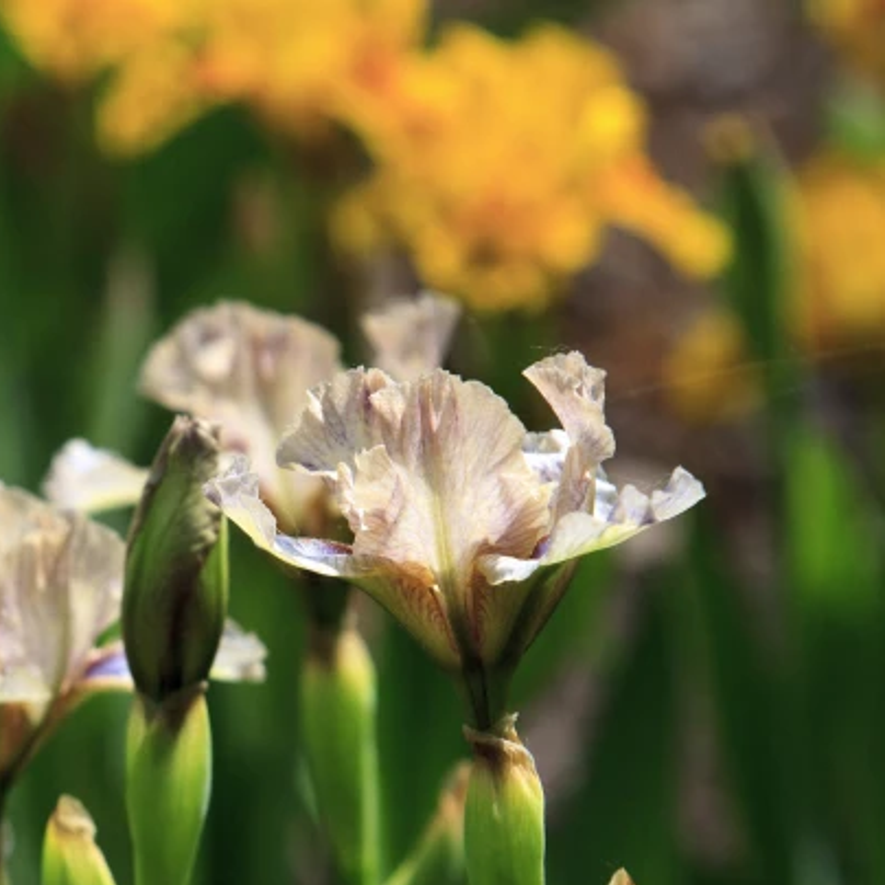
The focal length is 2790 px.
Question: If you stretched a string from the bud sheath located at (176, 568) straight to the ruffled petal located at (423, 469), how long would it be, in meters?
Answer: Around 0.036 m, point to point.

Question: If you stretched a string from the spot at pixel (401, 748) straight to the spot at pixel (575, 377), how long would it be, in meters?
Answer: Around 0.183 m, point to point.

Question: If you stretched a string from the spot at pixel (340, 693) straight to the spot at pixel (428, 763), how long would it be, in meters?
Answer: Around 0.110 m, point to point.

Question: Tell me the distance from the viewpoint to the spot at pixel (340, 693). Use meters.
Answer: Its depth is about 0.405 m.

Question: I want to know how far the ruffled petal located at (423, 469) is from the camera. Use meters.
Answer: Roughly 0.343 m from the viewpoint.

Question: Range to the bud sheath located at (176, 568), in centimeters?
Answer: It's about 35.6 cm away.

